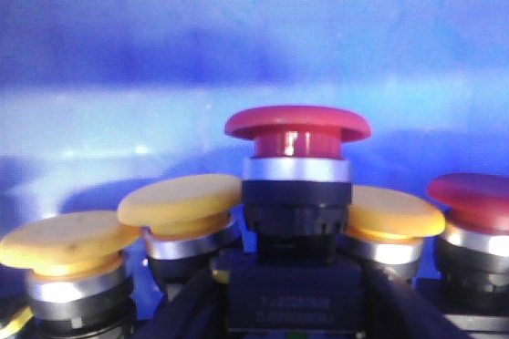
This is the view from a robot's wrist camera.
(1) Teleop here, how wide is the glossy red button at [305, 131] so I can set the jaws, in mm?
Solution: I'd estimate 11 millimeters.
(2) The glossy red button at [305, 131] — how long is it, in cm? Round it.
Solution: Around 4 centimeters, longest side.
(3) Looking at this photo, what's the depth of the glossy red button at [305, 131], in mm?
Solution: 104 millimeters or so.
